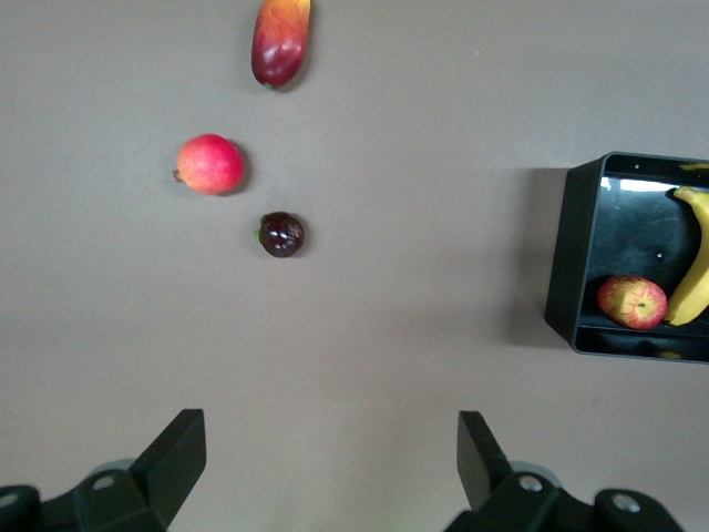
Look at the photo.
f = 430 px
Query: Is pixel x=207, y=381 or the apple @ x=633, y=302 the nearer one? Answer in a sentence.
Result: Of the apple @ x=633, y=302 and pixel x=207, y=381, the one nearer the lens is the apple @ x=633, y=302.
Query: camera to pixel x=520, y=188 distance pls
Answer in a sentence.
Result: Along the camera's viewing axis, pixel x=520, y=188 is 591 millimeters out.
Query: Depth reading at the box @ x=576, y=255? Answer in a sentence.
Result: Along the camera's viewing axis, the box @ x=576, y=255 is 528 millimeters out.
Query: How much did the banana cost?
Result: I can't tell from a photo.
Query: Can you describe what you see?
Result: Several pieces of fruit lie on a plain greyish surface, with a dark tray holding more fruit on the right and two black gripper fingers at the bottom.
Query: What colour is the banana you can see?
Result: Yellow.
